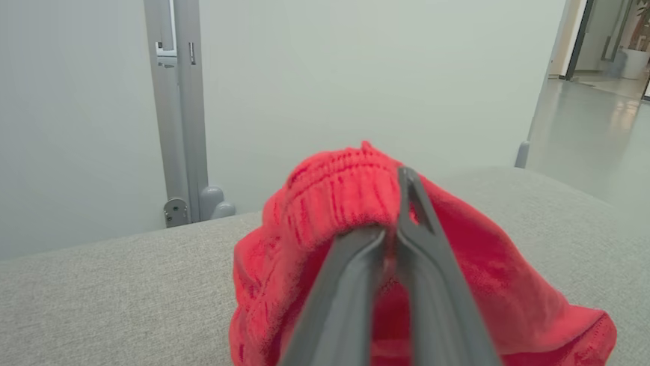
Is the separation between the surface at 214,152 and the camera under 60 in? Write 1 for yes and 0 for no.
1

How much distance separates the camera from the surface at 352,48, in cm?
approximately 70.9 cm

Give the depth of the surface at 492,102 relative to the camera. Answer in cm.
approximately 94.7 cm

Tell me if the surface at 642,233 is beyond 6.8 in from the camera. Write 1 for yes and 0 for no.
1

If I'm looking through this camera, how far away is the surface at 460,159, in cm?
approximately 98.8 cm

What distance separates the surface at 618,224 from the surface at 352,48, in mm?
approximately 540 mm

